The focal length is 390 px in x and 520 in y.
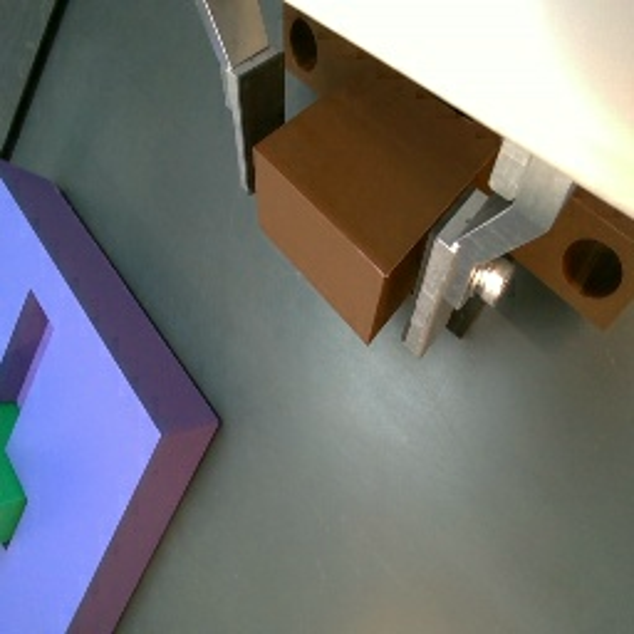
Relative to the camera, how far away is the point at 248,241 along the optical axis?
0.25m

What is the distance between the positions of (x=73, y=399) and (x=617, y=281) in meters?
0.27

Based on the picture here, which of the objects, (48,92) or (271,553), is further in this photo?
(48,92)

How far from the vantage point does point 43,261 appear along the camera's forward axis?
0.811ft

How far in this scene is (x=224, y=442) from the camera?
247 mm

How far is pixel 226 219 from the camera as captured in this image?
0.840ft

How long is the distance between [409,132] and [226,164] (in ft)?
0.49

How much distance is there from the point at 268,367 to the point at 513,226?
166mm

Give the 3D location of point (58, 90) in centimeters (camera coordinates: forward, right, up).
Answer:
(33.9, -22.2, 15.2)

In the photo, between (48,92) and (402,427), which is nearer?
(402,427)

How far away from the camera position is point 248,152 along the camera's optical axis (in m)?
0.16

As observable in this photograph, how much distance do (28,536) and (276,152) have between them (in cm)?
23.9

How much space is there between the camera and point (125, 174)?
0.30m

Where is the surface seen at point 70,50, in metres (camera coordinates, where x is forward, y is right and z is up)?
(0.335, -0.209, 0.177)

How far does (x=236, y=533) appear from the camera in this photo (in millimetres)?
239

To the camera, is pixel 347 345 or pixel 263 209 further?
pixel 347 345

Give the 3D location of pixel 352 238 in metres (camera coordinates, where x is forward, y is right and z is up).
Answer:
(0.120, 0.013, 0.019)

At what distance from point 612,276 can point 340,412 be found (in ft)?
0.43

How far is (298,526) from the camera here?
0.730 feet

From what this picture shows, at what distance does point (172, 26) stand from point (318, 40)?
16.0 cm

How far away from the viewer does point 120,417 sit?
211 mm

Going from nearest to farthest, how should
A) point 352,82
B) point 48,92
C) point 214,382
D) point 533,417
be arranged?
point 352,82
point 533,417
point 214,382
point 48,92

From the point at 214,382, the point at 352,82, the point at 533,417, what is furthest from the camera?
the point at 214,382
